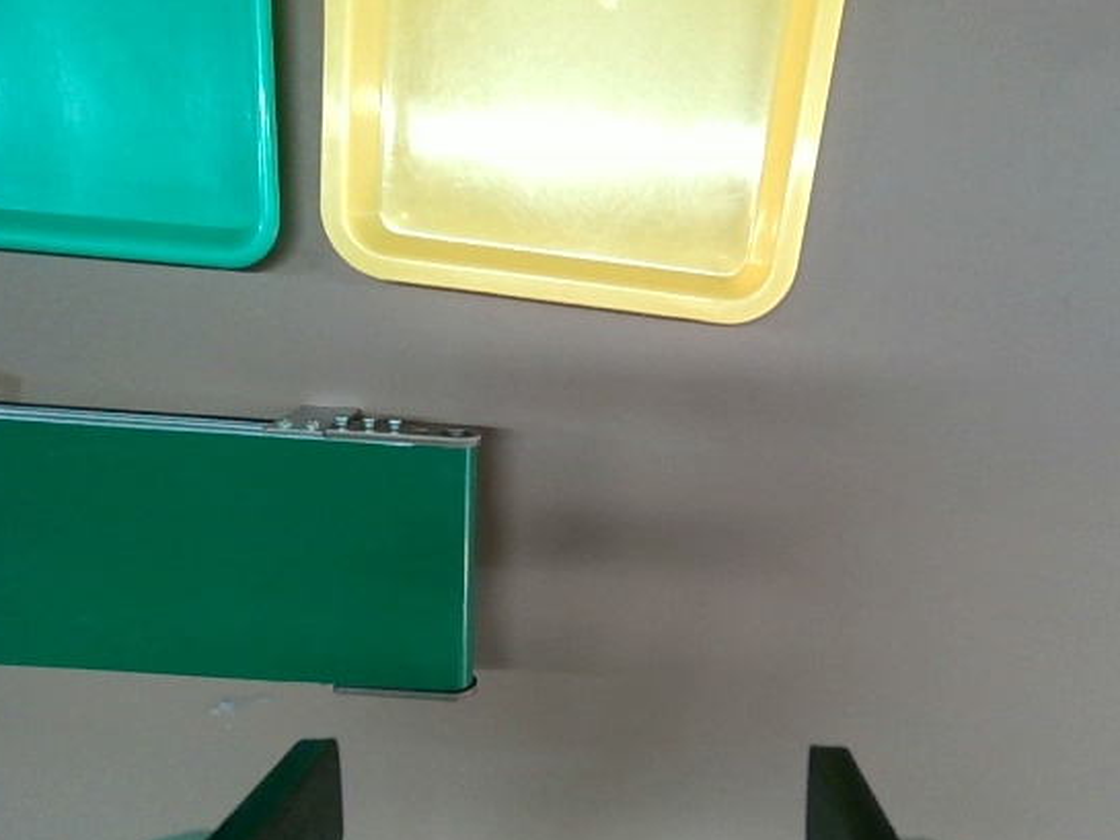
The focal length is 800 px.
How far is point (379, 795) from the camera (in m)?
0.57
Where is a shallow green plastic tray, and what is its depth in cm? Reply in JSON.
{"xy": [124, 124], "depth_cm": 44.3}
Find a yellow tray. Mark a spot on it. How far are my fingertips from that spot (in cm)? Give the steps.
Where the fingertips would meet: at (581, 765), depth: about 16.4 cm
Yellow tray: at (580, 142), depth: about 45.1 cm
Ahead = object depth - fingertip depth = 45.1 - 16.4 = 28.7 cm
Right of the fingertips: about -2.0 cm
Down from the fingertips: about -24.9 cm
Straight-line distance = sqrt(ahead^2 + right^2 + down^2) = sqrt(28.7^2 + (-2.0)^2 + (-24.9)^2) = 38.0 cm
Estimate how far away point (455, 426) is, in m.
0.49
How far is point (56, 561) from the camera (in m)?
0.44
